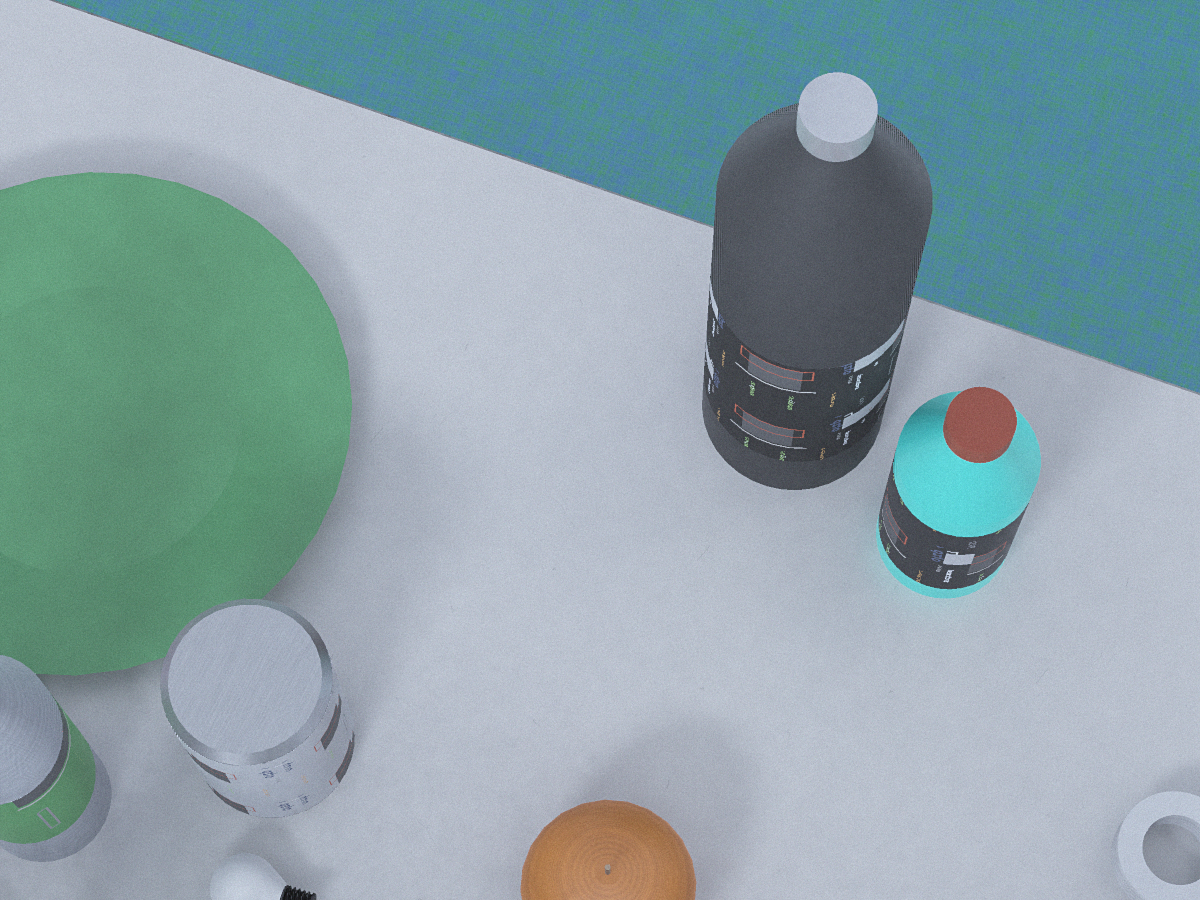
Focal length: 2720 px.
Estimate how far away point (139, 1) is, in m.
2.123
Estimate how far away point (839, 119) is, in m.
1.029
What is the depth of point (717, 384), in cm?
124.2
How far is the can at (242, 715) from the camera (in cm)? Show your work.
True size ≈ 7.1 cm
Opposite edges: (184, 745), (334, 670)
Apparent size = sqrt((334 - 184)^2 + (745 - 670)^2) = 168 px
Distance = focal length * true size / apparent size = 2720 * 7.1 / 168 = 115.0 cm
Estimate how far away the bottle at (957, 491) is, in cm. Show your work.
True size ≈ 6.1 cm
Opposite edges: (892, 465), (1022, 517)
Apparent size = sqrt((1022 - 892)^2 + (517 - 465)^2) = 140 px
Distance = focal length * true size / apparent size = 2720 * 6.1 / 140 = 118.5 cm
